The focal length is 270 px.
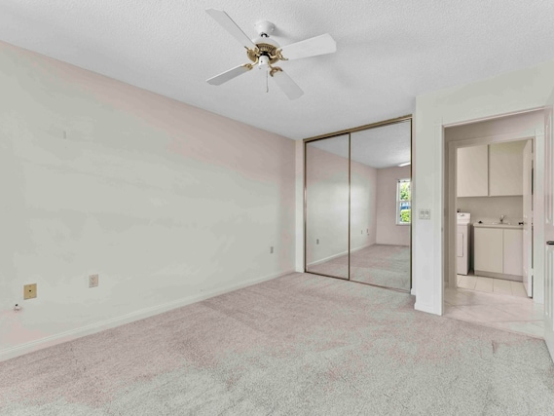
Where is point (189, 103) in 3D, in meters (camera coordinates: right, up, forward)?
(-1.05, 1.25, 3.30)

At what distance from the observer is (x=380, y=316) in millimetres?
2840

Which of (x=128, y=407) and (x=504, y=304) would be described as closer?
(x=128, y=407)

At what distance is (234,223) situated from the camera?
3.86 m

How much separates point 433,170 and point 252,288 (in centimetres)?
273

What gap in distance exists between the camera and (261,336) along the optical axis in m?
2.43

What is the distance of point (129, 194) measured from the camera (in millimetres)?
2816

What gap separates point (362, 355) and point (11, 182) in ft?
9.95

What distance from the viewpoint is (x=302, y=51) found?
70.7 inches

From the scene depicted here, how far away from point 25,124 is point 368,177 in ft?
14.1

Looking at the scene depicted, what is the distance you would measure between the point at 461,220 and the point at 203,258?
13.4 feet

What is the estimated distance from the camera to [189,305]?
10.7 ft

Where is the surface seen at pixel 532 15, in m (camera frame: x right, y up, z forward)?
(1.63, 1.24, 1.71)

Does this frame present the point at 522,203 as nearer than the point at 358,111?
No

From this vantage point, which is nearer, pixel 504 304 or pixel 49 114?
pixel 49 114

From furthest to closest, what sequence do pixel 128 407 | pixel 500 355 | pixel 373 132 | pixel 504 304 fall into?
pixel 373 132, pixel 504 304, pixel 500 355, pixel 128 407

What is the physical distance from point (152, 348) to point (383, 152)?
13.1 feet

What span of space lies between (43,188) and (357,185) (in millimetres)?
3986

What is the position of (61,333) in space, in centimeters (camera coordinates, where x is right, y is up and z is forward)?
(-184, -108, 239)

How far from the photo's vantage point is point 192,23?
1875mm

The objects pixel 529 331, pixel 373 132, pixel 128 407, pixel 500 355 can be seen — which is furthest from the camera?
pixel 373 132

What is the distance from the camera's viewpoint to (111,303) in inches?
106

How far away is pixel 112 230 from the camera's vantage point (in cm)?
270
